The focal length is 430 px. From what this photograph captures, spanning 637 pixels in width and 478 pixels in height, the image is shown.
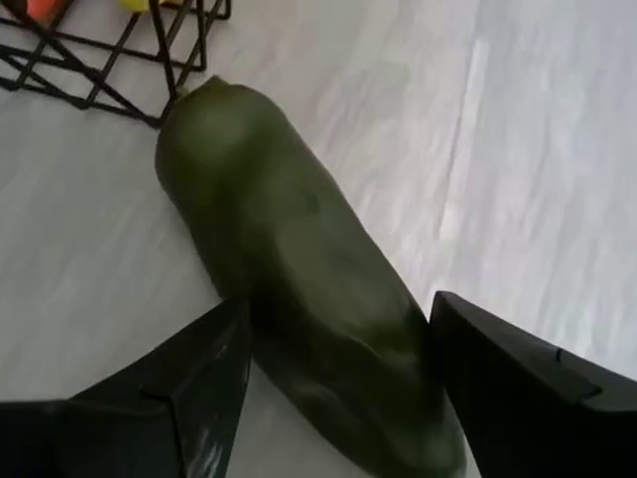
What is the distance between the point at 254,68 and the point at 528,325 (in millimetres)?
125

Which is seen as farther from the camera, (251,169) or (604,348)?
(604,348)

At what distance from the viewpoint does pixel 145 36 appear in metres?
0.152

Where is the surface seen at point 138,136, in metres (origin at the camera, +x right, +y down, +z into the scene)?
(-0.062, -0.035, 0.143)

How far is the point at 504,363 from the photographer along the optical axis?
75 mm

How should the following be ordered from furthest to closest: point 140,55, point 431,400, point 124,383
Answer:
point 140,55 → point 431,400 → point 124,383

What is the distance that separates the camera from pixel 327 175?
11.9 cm

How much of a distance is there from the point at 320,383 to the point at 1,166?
0.127 metres

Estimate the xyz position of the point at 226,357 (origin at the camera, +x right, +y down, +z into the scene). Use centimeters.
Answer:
(-1.7, 2.2, 8.0)

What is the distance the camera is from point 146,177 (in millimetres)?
139

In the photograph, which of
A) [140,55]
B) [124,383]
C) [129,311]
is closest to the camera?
[124,383]

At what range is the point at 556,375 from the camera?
0.216 feet

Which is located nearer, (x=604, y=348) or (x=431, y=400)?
(x=431, y=400)

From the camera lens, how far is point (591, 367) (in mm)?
69

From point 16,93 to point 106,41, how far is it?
37 mm

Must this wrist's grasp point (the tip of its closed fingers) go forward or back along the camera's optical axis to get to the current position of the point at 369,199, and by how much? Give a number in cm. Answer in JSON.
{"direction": "forward", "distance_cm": 3.2}

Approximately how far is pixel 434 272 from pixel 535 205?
1.65 inches

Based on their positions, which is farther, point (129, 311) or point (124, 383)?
point (129, 311)

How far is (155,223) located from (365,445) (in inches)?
3.54

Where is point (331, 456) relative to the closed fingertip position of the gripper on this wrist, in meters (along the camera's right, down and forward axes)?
(-0.001, 0.042, 0.010)

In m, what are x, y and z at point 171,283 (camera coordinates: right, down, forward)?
(-0.046, 0.014, 0.131)

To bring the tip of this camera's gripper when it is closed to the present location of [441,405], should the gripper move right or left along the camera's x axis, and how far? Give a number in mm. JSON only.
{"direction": "right", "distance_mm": 25}

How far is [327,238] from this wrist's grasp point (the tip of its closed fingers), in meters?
0.019

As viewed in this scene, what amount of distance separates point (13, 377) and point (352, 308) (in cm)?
10.3

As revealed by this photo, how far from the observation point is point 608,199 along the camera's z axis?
14.7 cm

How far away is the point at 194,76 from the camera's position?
0.149 meters

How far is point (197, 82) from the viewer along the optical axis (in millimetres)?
148
